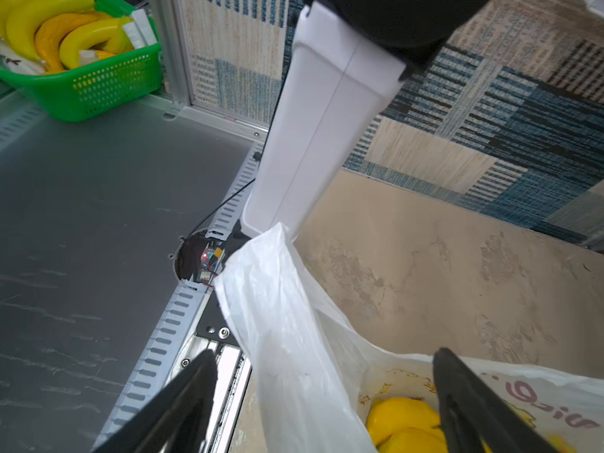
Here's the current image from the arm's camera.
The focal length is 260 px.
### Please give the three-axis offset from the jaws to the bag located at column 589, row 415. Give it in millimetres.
209 millimetres right / 135 millimetres down / 60 millimetres forward

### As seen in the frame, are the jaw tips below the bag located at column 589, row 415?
no

